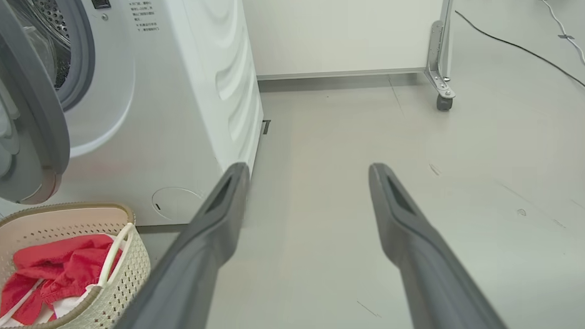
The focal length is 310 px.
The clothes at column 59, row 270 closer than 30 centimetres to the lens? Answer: no
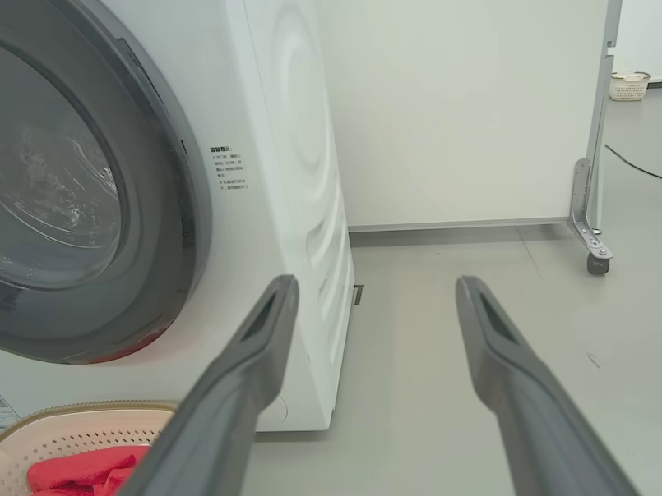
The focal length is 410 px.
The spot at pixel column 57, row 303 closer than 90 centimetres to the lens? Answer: yes
